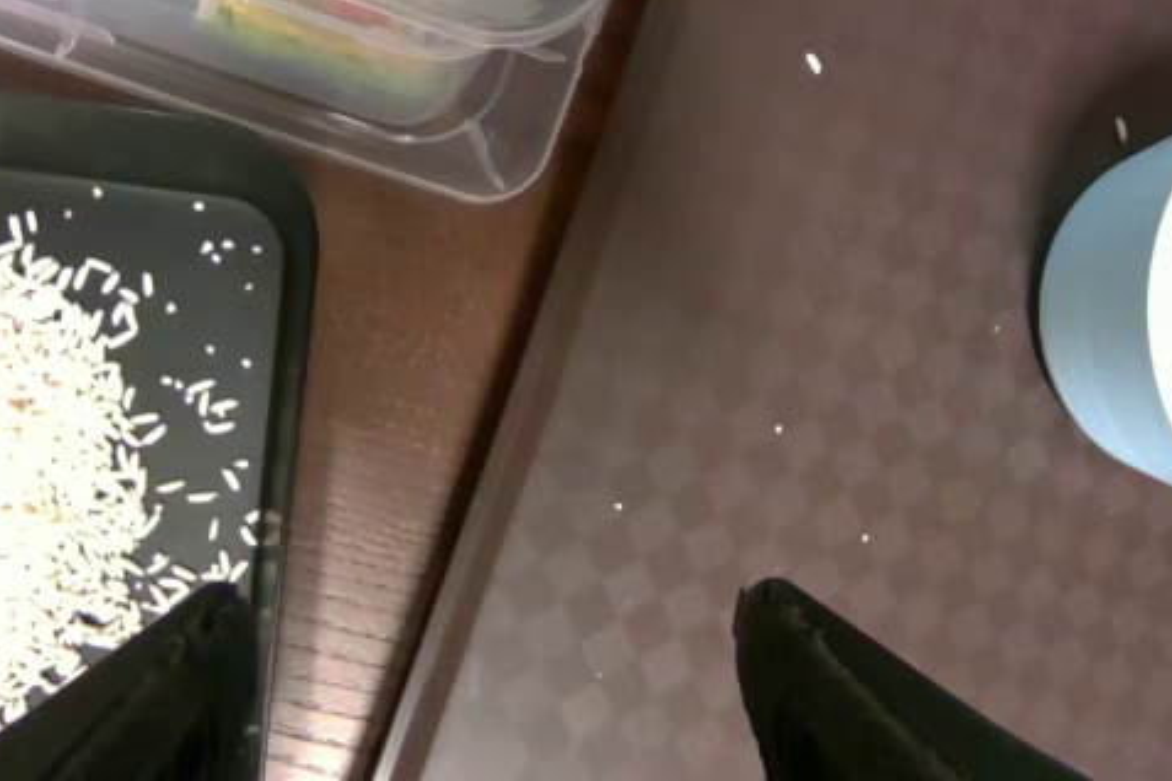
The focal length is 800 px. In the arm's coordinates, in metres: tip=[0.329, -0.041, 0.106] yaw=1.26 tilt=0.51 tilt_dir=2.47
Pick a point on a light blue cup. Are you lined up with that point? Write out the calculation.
Light blue cup: at (1158, 264)
Going straight down, the gripper lands at: (402, 476)
Offset right in the picture: about 0.179 m
Offset up in the picture: about 0.057 m
Picture right, in the arm's axes = (cos(yaw), sin(yaw)) = (cos(1.26), sin(1.26)) = (0.306, 0.952)
Picture up, in the arm's axes = (-sin(yaw), cos(yaw)) = (-0.952, 0.306)
Move = offset right * picture right + offset up * picture up = 0.179 * (0.306, 0.952) + 0.057 * (-0.952, 0.306) = (0.001, 0.188) m
New position = tip + move = (0.329, -0.041) + (0.001, 0.188) = (0.330, 0.147) m
Length of the move = sqrt(0.001^2 + 0.188^2) = 0.188 m
Lined up (within 0.02 m)? 0.188 >= 0.02, so no
